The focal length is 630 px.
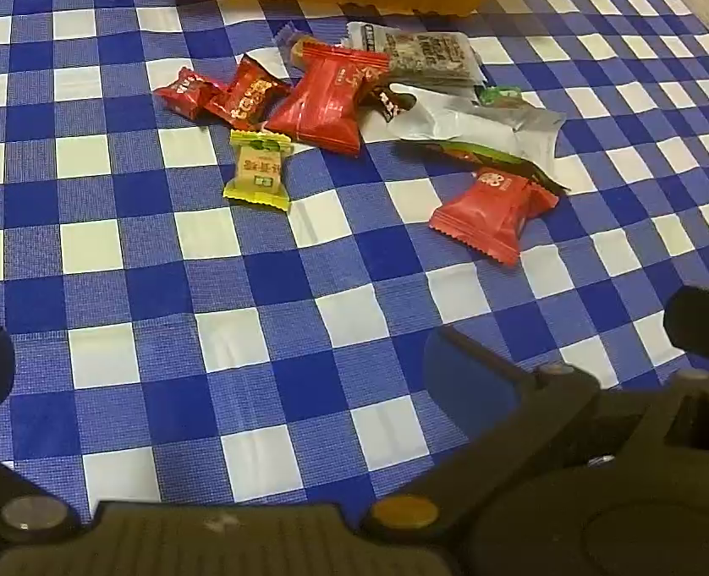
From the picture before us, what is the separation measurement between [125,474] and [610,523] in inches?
8.12

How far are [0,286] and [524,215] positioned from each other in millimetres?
259

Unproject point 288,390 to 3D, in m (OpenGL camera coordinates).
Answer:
(-0.026, -0.043, -0.263)

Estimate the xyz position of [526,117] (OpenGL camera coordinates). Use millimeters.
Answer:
(103, 94, -350)

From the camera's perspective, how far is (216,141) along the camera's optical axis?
12.67 inches

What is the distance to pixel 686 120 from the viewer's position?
1.422 feet

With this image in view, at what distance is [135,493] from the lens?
0.23 m

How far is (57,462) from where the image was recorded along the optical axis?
222 mm

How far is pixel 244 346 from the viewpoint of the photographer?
0.27 metres

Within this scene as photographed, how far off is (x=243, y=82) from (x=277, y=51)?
0.173 ft

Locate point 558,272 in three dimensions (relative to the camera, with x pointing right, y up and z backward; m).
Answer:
(0.110, 0.005, -0.327)

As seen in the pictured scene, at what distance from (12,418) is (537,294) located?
251mm

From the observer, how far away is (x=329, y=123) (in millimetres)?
317

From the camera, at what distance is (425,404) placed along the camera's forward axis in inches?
10.81

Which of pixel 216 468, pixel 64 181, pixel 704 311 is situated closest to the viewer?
pixel 704 311

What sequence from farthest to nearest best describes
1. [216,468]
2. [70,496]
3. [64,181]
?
[64,181], [216,468], [70,496]

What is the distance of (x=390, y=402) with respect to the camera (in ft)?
0.89

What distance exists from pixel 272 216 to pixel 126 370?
0.346 ft

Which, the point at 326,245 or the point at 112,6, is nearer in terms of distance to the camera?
the point at 326,245

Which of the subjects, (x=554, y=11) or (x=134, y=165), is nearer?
(x=134, y=165)

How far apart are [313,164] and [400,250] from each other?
0.217 feet

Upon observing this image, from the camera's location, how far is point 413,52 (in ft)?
1.18

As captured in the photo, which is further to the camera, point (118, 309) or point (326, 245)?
point (326, 245)
